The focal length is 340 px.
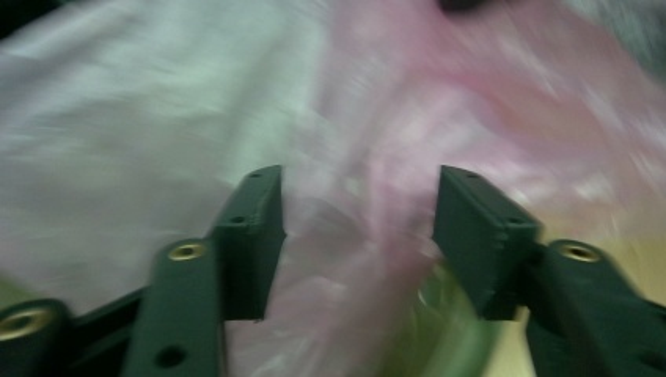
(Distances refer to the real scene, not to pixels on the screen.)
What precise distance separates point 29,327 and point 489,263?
9.0 centimetres

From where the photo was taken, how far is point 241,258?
0.078m

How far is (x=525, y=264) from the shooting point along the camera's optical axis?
73 mm

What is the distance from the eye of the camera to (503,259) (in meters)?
0.075

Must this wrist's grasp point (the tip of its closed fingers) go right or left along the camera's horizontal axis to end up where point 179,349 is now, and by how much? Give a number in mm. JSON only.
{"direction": "left", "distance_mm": 32}

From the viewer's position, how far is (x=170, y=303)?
5.8 centimetres

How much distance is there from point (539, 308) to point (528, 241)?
0.045ft

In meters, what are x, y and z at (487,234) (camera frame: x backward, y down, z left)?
(-0.079, 0.011, -0.036)

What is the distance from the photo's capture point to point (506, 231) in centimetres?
7.3

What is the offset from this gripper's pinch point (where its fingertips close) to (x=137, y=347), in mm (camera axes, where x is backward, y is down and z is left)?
(64, 16, 38)

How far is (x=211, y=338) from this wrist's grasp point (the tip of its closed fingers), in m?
0.071

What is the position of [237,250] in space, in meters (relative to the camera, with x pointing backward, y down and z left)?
(-0.077, 0.014, 0.022)

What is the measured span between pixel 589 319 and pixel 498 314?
0.090ft

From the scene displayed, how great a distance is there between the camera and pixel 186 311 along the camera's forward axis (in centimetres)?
5.6

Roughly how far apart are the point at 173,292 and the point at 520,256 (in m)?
0.071

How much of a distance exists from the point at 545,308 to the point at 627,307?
14 mm

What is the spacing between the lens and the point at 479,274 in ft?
0.273

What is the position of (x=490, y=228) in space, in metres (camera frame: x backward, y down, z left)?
(-0.077, 0.009, -0.036)

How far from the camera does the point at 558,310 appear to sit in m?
0.060

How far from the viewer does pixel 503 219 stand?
0.075 metres

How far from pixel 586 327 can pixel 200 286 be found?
64mm
